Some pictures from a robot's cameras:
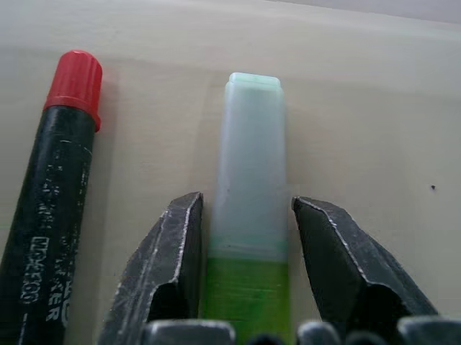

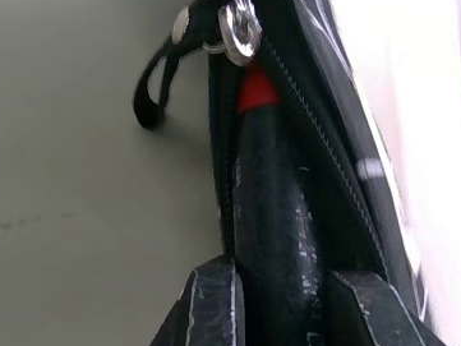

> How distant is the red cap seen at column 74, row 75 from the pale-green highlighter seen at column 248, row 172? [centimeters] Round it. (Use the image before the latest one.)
8 centimetres
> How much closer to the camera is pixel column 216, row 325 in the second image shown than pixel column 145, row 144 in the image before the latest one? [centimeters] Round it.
4 centimetres
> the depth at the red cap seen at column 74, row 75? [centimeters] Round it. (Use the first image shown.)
11 centimetres
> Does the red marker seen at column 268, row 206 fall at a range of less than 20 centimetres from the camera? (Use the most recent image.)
Yes
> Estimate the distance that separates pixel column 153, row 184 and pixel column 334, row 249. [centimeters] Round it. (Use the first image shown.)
7 centimetres
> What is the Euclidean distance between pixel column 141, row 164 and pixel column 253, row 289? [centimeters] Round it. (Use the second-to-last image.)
6 centimetres
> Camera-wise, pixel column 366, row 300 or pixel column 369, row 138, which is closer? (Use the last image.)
Pixel column 366, row 300
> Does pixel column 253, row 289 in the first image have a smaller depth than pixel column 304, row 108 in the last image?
Yes
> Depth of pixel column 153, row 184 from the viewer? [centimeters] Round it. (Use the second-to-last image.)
11 centimetres
